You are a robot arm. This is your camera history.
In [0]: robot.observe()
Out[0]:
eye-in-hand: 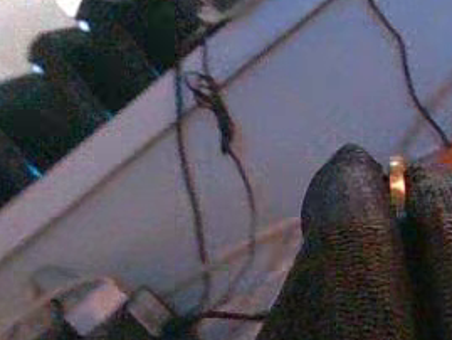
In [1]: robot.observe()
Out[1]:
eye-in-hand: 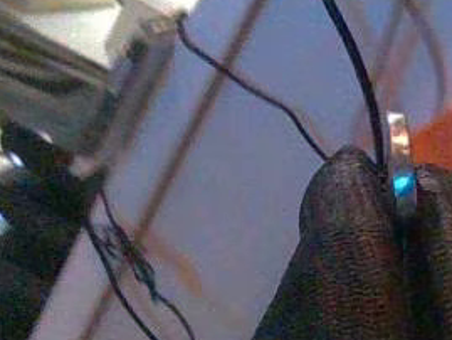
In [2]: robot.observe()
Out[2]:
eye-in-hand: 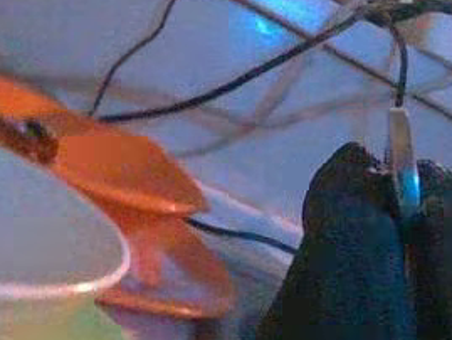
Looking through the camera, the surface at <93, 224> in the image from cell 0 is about 0.66 m away.
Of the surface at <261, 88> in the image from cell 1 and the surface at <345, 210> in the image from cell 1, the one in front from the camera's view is the surface at <345, 210> in the image from cell 1.
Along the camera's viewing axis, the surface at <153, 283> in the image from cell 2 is 0.43 m out.
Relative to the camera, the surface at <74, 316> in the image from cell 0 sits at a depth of 0.59 m.
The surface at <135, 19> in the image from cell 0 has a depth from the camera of 0.63 m.
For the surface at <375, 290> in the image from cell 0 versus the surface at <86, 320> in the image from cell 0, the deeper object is the surface at <86, 320> in the image from cell 0.
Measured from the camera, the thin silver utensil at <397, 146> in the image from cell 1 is 0.09 m away.
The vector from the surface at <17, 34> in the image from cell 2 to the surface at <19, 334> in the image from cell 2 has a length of 0.41 m.
